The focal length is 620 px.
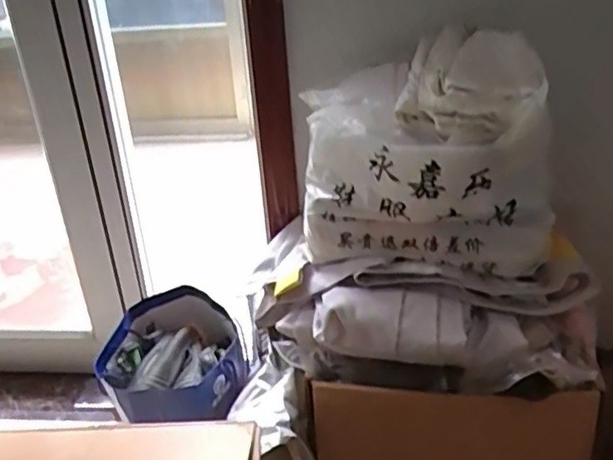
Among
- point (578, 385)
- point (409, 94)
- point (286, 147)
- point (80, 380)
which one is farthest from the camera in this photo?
point (80, 380)

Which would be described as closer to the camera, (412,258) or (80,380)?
(412,258)

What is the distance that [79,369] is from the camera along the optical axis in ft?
5.144

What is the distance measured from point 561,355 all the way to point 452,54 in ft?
1.435

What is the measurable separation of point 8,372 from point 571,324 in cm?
139.1

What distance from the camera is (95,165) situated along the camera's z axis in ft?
3.530

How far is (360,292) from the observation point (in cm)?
87.7

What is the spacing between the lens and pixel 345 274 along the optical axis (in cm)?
90.3

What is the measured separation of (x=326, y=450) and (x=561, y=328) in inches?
15.79

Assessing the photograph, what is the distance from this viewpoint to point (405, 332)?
81.7 cm

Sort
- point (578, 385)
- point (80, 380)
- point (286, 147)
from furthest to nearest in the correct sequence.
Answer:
point (80, 380)
point (286, 147)
point (578, 385)

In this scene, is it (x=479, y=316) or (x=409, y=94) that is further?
(x=479, y=316)

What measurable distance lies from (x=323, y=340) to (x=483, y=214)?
0.280 m

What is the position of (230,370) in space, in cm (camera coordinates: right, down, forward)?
(-12.9, 23.9, 105.1)

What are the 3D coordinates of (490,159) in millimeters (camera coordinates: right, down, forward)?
(220, -84, 740)

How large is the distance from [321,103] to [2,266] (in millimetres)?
1766

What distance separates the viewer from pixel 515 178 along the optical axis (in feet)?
2.561

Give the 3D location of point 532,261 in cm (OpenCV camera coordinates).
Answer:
(32.9, 4.7, 90.4)

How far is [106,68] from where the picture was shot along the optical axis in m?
0.939

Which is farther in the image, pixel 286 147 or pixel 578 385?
pixel 286 147

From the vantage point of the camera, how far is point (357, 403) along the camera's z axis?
0.905 metres

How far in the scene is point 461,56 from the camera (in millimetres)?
833

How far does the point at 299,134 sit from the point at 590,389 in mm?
606
